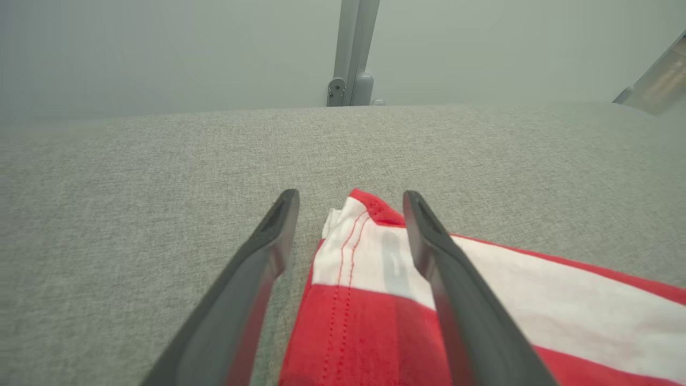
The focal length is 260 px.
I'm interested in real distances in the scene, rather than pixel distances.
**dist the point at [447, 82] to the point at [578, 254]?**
21.4 in

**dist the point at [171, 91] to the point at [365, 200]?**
18.2 in

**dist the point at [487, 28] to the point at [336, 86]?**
13.3 in

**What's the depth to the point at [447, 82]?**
23.9 in

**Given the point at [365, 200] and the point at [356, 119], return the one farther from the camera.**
The point at [356, 119]

